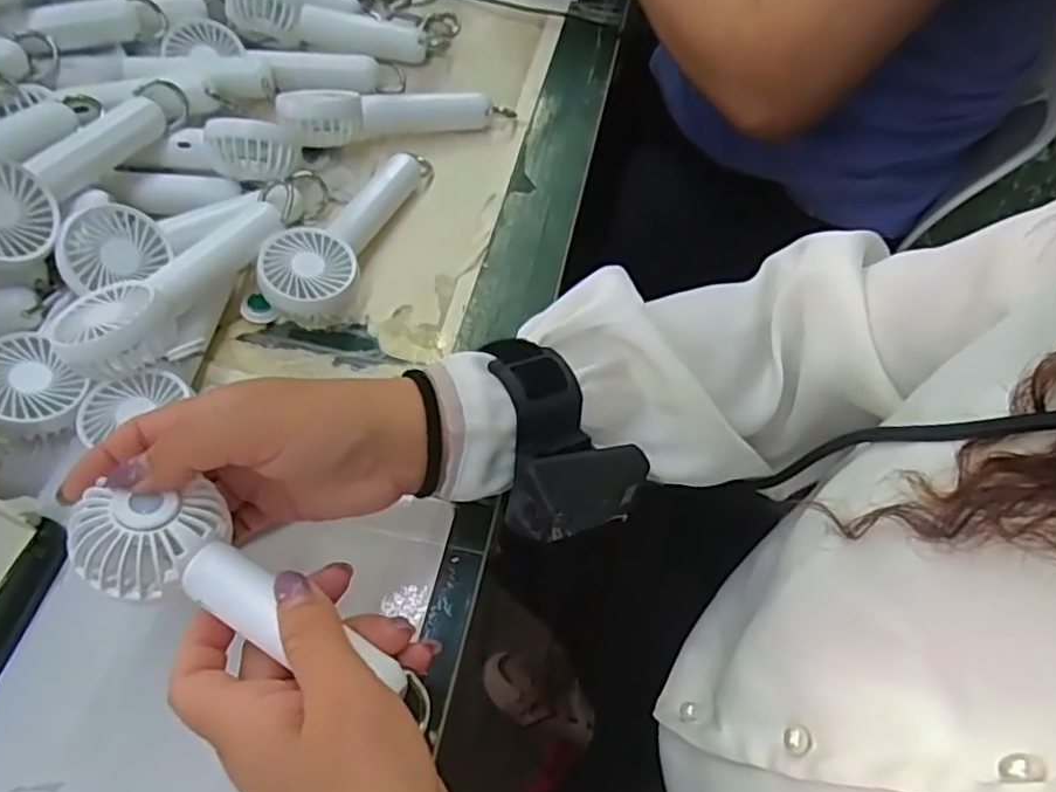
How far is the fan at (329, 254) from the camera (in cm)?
43.9
